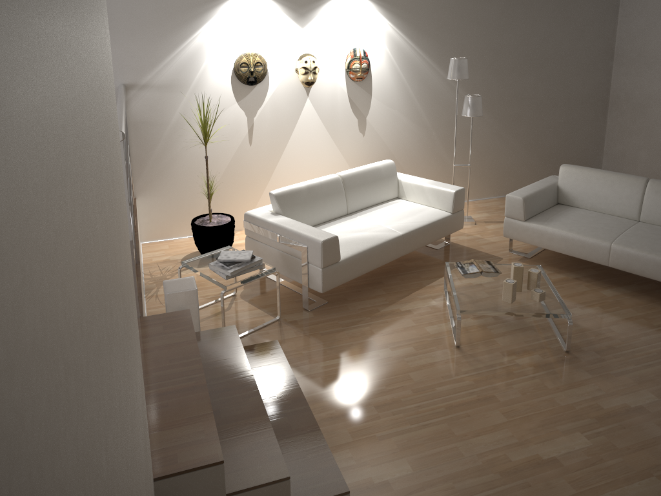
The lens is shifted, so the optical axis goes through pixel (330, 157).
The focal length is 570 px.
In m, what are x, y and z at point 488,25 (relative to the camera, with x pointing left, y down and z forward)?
(-1.70, -1.41, 6.05)

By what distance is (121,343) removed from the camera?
83cm

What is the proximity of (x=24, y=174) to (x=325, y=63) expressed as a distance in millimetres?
5374

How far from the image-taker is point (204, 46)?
5128 mm

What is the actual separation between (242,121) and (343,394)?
2938 millimetres

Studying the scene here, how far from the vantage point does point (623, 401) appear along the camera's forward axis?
10.1ft

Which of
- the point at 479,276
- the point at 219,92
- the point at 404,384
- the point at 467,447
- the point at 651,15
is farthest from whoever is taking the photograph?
the point at 651,15

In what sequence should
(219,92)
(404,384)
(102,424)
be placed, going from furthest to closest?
1. (219,92)
2. (404,384)
3. (102,424)

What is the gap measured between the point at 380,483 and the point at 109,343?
2348 mm

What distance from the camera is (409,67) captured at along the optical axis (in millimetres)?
5854

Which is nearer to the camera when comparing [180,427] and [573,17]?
[180,427]

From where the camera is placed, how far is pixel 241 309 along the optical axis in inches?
161

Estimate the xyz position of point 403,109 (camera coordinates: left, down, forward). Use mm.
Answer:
(-762, -504, 5934)

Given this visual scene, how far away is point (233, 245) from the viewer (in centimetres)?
527

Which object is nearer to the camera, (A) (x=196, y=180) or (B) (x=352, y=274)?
(B) (x=352, y=274)

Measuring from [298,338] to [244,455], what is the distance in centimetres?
140

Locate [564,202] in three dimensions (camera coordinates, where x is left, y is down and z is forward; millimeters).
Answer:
(-2104, 404, 5083)

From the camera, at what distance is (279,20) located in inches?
209

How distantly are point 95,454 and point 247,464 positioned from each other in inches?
83.5

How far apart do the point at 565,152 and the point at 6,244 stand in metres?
7.21

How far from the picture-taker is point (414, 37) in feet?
19.0

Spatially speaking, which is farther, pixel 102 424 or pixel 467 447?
pixel 467 447

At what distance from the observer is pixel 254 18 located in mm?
5216
